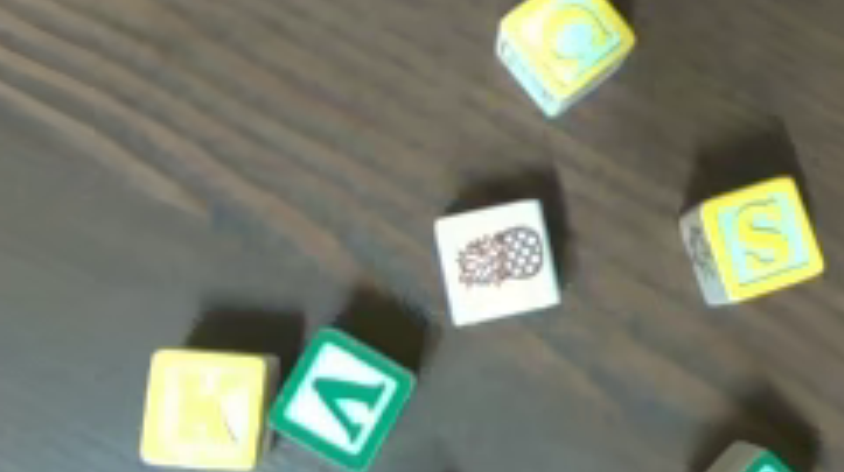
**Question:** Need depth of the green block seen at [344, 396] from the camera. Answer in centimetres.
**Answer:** About 30.9 centimetres

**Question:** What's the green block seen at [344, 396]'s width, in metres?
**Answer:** About 0.029 metres

